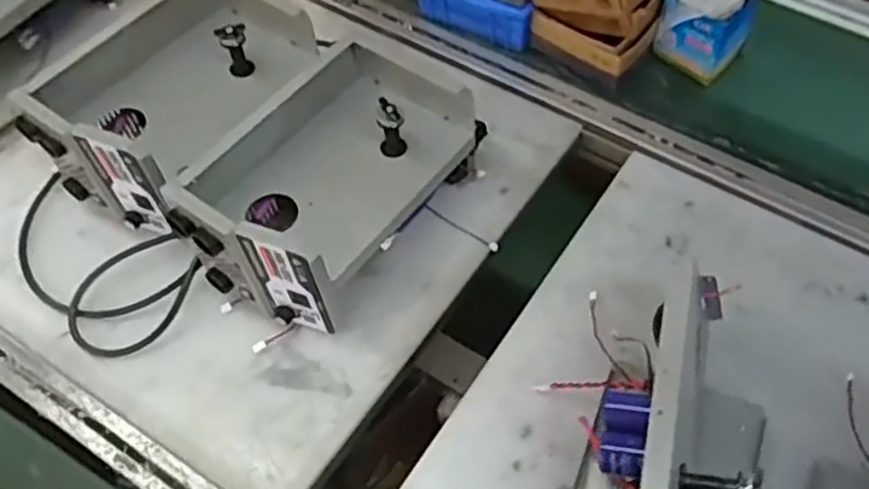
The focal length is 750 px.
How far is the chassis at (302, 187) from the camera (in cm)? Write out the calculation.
Opposite edges: (414, 73), (241, 291)
Actual size: about 30.1 cm
Size in pixels = sqrt((414 - 241)^2 + (291 - 73)^2) = 278 px
Distance from the camera = focal length * actual size / size in pixels = 750 * 30.1 / 278 = 81.2 cm
